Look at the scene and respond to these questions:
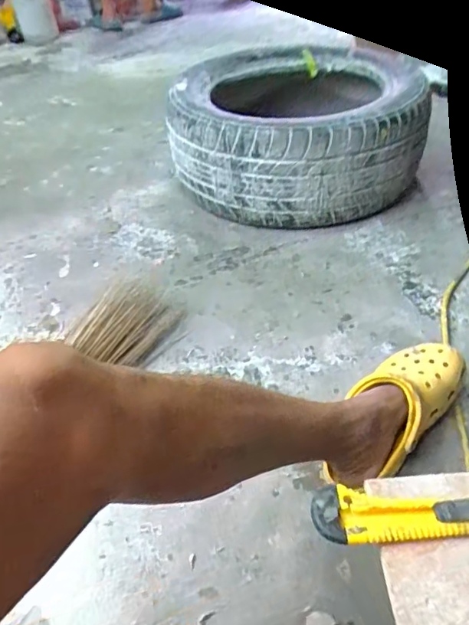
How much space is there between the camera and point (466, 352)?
80.6cm

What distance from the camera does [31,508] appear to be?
273mm

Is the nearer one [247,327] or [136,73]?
[247,327]

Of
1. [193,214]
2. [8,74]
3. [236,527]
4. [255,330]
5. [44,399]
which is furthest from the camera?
[8,74]

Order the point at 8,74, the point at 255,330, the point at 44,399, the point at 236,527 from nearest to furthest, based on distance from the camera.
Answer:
the point at 44,399, the point at 236,527, the point at 255,330, the point at 8,74

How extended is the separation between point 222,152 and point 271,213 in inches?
6.77

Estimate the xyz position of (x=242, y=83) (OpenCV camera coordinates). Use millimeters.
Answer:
(23, -651, 1404)

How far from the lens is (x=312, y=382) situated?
799 millimetres

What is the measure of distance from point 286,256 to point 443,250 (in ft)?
1.071

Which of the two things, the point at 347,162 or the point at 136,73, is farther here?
the point at 136,73

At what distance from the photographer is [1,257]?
1.120 m

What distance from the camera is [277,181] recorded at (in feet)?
3.460

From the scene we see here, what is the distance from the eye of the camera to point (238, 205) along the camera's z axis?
3.711 ft

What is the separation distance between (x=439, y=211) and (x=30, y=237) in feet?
3.163

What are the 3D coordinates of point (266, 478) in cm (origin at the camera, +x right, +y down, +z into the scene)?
(4.3, 22.3, 66.7)

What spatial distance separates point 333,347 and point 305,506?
0.295 metres

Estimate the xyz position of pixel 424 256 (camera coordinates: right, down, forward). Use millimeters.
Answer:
(396, -116, 1030)

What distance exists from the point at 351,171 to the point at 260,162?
0.191 metres

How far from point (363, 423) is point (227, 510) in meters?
0.211

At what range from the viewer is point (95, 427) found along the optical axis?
301 mm

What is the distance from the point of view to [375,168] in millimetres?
1053

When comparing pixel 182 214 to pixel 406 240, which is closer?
pixel 406 240

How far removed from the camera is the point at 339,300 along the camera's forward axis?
37.22 inches
